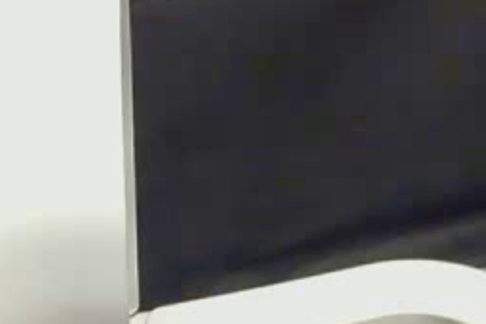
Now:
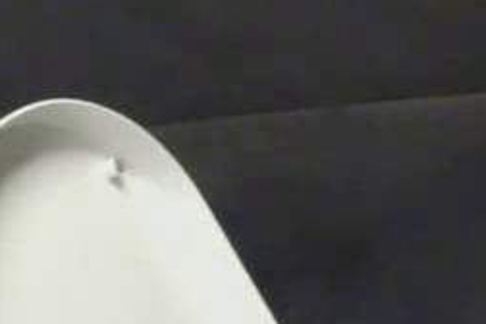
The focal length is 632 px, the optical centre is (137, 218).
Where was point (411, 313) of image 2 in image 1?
[230, 219]
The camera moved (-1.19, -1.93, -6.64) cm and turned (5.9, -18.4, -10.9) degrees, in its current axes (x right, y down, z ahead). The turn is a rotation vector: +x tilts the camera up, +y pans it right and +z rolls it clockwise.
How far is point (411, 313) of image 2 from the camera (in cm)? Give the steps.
Match in image 1: (230, 219)
Lens distortion: too large to triangulate
Estimated depth ≈ 87.2 cm
